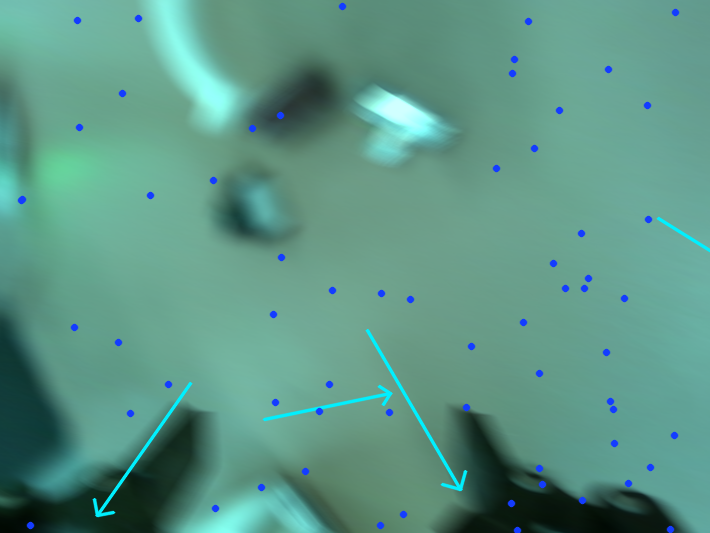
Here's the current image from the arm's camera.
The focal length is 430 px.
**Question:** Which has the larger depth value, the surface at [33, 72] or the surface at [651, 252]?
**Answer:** the surface at [33, 72]

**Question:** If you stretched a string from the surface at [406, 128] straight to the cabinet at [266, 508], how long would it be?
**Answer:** 37.0 centimeters

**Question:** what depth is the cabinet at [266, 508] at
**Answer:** 41.2 centimeters

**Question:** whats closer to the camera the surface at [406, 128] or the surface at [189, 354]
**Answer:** the surface at [406, 128]

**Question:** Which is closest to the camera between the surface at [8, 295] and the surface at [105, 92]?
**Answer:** the surface at [105, 92]

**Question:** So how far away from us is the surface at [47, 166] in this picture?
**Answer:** 46.3 centimeters

